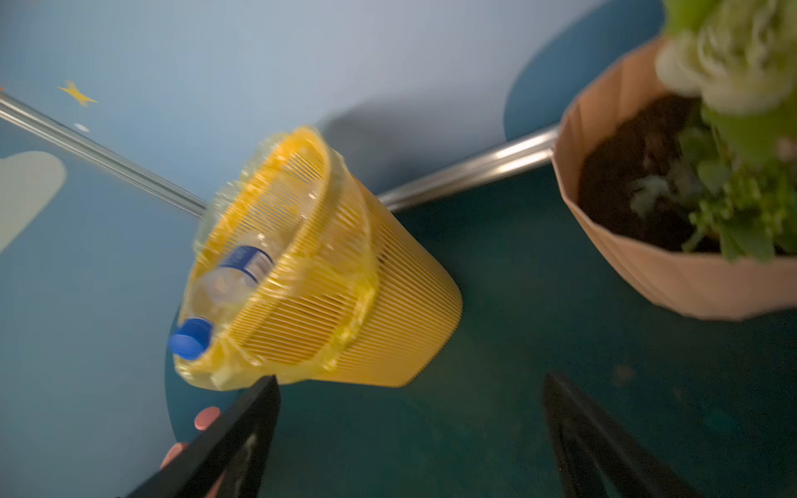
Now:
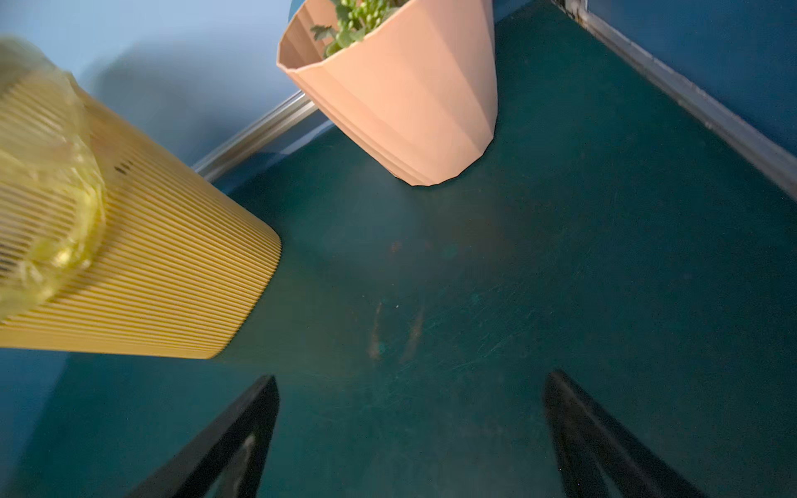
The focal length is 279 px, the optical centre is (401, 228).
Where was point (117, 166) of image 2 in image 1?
[379, 256]
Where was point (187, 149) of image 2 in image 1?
[376, 178]
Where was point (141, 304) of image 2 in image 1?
[371, 357]
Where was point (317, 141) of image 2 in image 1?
[501, 186]
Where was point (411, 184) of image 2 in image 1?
[651, 301]
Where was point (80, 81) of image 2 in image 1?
[316, 127]
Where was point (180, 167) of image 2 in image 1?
[406, 238]
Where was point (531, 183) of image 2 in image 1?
out of view
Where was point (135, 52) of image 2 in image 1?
[363, 107]
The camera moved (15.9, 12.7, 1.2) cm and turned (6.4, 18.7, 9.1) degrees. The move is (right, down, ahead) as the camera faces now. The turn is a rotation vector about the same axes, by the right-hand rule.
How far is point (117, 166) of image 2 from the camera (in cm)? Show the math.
Same point in image 1: (379, 256)
Lens distortion: small
With the camera's turn undone = (379, 256) rotated by (-6.4, -18.7, -9.1) degrees = (288, 303)
Parallax in x = 288 - 117 = 171 px
Pixels from centre = 288 - 401 = -113 px
Depth = (focal length × move right - pixels from centre × move ahead) / parallax = (279 × 15.9 - (-113) × 1.2) / 171 = (4436.1 - (-135.6)) / 171 = 4571.7 / 171 = 26.7 cm
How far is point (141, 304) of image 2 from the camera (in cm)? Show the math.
Same point in image 1: (371, 357)
Lens distortion: small
With the camera's turn undone = (371, 357) rotated by (-6.4, -18.7, -9.1) degrees = (295, 422)
Parallax in x = 295 - 141 = 154 px
Pixels from centre = 295 - 401 = -106 px
Depth = (focal length × move right - pixels from centre × move ahead) / parallax = (279 × 15.9 - (-106) × 1.2) / 154 = (4436.1 - (-127.2)) / 154 = 4563.3 / 154 = 29.6 cm
